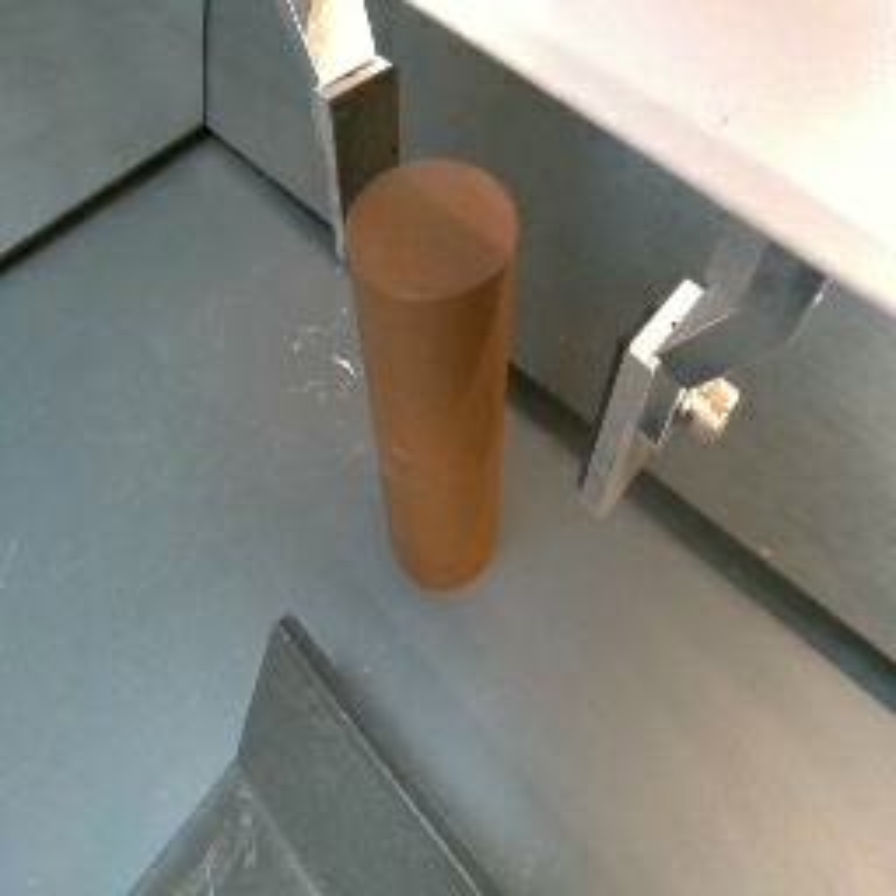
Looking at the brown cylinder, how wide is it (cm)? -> 3.4 cm
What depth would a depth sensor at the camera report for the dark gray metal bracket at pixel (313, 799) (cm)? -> 14.5 cm
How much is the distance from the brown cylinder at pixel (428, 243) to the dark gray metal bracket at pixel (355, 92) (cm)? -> 2.9 cm
